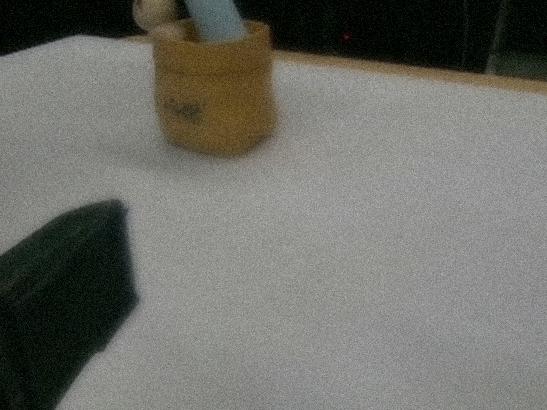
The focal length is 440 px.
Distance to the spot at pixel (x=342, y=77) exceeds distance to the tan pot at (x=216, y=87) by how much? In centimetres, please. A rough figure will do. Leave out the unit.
15
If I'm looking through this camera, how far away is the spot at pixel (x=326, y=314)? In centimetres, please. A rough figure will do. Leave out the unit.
18
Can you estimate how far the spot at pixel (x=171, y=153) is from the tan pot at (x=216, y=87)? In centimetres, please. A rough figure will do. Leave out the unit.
6
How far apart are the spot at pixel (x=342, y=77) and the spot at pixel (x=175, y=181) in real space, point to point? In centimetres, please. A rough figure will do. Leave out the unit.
23
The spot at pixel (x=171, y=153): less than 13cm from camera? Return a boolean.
False
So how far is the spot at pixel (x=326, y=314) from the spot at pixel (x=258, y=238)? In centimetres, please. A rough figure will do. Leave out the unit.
6
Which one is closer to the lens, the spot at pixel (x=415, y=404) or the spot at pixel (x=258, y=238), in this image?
spot at pixel (x=415, y=404)
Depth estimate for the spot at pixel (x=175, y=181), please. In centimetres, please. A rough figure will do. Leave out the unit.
28
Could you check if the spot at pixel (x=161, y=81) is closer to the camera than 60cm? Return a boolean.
True
